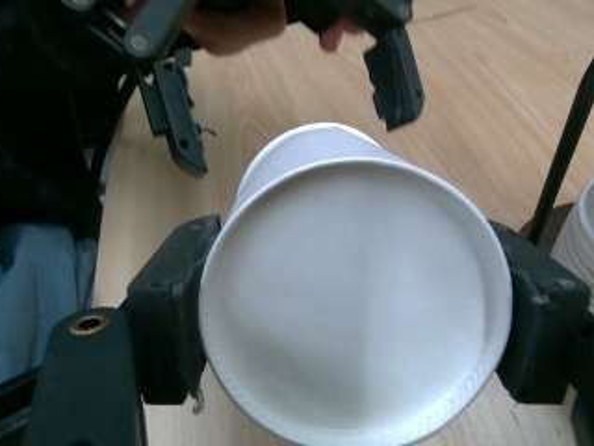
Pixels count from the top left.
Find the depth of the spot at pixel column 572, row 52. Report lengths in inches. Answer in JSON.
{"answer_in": 14}

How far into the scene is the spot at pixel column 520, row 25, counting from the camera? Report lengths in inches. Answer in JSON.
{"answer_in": 15}

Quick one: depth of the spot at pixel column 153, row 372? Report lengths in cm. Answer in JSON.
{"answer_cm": 7}

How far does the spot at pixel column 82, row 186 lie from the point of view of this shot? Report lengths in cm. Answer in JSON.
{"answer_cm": 36}

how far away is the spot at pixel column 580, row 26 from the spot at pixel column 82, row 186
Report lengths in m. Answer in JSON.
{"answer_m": 0.48}

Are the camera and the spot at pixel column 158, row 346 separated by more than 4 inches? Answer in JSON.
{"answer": false}

